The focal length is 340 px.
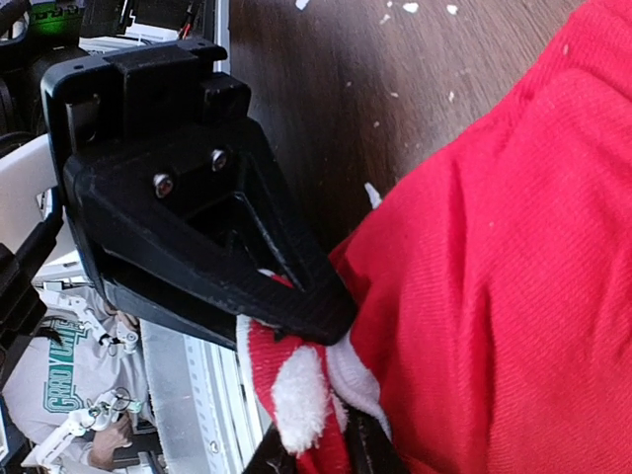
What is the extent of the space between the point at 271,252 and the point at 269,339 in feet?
0.090

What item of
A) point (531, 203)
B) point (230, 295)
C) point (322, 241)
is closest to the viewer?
point (531, 203)

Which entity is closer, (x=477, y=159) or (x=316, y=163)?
(x=477, y=159)

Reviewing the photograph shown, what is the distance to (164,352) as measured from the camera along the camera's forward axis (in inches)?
14.09

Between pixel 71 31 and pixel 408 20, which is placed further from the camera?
pixel 71 31

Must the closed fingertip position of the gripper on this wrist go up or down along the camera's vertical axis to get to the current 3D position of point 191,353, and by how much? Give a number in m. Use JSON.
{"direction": "down", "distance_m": 0.041}

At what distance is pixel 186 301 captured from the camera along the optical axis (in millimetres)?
94

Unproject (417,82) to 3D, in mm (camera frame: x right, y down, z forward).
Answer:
(26, -41, 81)

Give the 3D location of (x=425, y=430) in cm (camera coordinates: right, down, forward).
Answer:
(2.6, 4.8, 7.0)

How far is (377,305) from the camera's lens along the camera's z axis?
87mm

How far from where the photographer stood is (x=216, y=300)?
3.19 inches

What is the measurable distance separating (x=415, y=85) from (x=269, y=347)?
79 mm

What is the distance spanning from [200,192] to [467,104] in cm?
7.9

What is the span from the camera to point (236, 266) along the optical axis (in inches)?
3.24

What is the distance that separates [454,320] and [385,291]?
2.3 cm

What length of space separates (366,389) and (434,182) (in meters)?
0.056

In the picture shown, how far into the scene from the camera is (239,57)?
0.605ft

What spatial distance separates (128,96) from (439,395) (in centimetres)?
11.2

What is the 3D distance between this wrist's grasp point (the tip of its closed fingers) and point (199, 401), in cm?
18.9

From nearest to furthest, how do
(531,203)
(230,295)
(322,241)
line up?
1. (531,203)
2. (230,295)
3. (322,241)

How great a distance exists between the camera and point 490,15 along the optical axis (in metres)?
0.061

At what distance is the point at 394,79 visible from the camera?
0.285 ft

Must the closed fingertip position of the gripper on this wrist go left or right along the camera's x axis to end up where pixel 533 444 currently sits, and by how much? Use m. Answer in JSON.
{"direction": "right", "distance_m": 0.042}

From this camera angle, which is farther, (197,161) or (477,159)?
(197,161)

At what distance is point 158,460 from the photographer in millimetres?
718

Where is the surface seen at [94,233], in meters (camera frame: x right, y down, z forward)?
(-0.064, 0.000, 0.081)

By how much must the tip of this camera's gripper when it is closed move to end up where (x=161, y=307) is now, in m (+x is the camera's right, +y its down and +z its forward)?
(-0.050, -0.032, 0.002)
